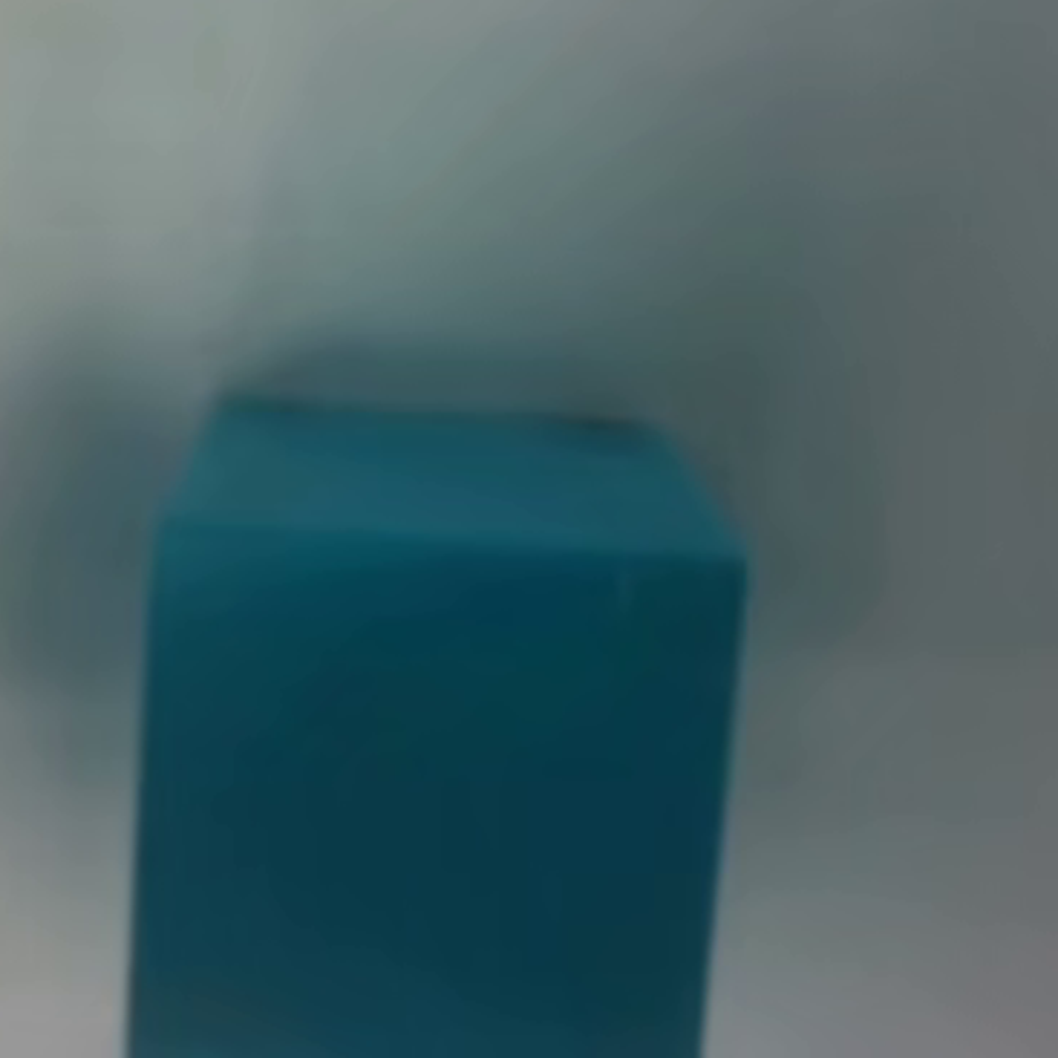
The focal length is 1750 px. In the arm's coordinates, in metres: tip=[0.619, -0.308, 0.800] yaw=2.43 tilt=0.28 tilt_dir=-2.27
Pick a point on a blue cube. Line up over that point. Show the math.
Blue cube: pixel (433, 745)
Where the gripper would land: (420, 805)
Gap right in the image ≈ 0.000 m
Gap up in the image ≈ 0.006 m
Image right, in the arm's axes = (cos(yaw), sin(yaw)) = (cos(2.43), sin(2.43)) = (-0.757, 0.653)
Image up, in the arm's axes = (-sin(yaw), cos(yaw)) = (-0.653, -0.757)
Move = gap right · image right + gap up · image up = 0.000 · (-0.757, 0.653) + 0.006 · (-0.653, -0.757) = (-0.004, -0.005) m
Target = tip + move = (0.619, -0.308) + (-0.004, -0.005) = (0.615, -0.313) m
Length of the move = √((-0.004)² + (-0.005)²) = 0.006 m
Lined up to begin with (within 0.02 m)? 0.006 < 0.02, so yes
